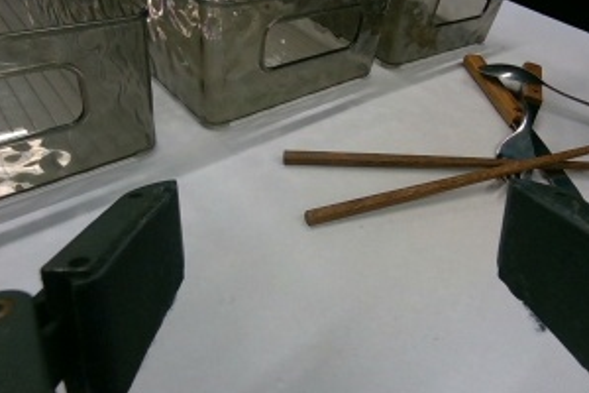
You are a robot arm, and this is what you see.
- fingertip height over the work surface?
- 77 millimetres
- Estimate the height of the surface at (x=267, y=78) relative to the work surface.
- 27 millimetres
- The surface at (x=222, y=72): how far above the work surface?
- 38 millimetres
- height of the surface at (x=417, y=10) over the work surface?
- 50 millimetres
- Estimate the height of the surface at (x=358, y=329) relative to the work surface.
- 0 millimetres
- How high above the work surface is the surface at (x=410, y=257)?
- 0 millimetres
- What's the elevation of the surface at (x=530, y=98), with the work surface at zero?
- 19 millimetres
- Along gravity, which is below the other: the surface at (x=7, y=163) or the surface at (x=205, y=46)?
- the surface at (x=7, y=163)
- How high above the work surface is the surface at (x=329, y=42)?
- 35 millimetres
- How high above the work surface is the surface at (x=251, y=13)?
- 70 millimetres
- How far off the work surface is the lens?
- 155 millimetres
